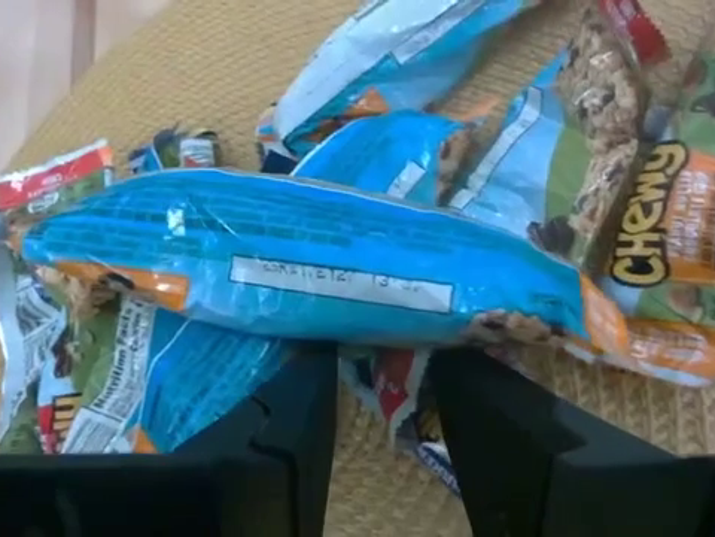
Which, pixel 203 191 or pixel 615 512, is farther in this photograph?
pixel 203 191

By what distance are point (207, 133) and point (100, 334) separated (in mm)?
81

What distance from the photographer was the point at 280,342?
0.357ft

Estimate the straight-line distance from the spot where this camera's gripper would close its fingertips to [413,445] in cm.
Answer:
3.2

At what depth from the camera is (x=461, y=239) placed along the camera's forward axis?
0.304 feet

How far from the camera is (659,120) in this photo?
12.6 cm

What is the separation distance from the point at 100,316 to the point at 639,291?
0.15 m

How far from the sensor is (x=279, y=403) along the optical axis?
72 millimetres

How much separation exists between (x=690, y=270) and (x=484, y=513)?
69 millimetres

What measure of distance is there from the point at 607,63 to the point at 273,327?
0.368 feet

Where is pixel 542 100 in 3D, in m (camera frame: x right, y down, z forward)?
(0.051, -0.046, 0.134)

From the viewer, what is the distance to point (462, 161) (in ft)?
0.43

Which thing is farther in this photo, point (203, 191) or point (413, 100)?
point (413, 100)

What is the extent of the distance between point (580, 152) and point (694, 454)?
0.257 ft

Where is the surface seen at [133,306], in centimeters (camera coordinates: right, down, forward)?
(-6.4, 1.1, 13.7)

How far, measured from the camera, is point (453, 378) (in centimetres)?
9.2

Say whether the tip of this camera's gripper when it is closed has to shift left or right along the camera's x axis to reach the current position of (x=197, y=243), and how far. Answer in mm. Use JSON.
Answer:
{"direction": "left", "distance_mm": 41}

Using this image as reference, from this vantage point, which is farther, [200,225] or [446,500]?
[446,500]

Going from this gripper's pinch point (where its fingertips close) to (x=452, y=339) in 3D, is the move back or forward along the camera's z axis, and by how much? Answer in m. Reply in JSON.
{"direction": "back", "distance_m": 0.019}

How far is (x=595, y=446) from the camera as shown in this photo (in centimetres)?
6.1

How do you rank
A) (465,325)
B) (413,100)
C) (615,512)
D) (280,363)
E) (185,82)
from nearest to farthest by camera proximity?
(615,512) → (465,325) → (280,363) → (413,100) → (185,82)

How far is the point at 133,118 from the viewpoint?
211 mm

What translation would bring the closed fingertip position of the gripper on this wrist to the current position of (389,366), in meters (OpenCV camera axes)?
(0.000, 0.005, 0.012)

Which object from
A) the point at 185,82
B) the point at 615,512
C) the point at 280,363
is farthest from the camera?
the point at 185,82

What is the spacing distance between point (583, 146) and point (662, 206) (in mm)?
25

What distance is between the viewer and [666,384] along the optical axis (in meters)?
0.12

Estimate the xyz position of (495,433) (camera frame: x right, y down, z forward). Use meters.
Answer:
(0.021, 0.026, 0.076)
